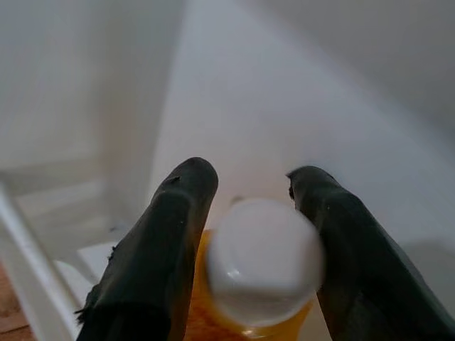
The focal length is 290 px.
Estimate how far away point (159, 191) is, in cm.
8.0
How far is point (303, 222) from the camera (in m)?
0.074
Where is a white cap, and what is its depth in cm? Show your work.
Pixel: (264, 259)
Edge pixels: (264, 199), (264, 325)
Span in pixels = 325 − 199 = 126 px
Real span ≈ 3.1 cm
Distance from the camera = focal length × real span / span in pixels = 290 × 3.1 / 126 = 7.1 cm
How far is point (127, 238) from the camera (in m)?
0.068
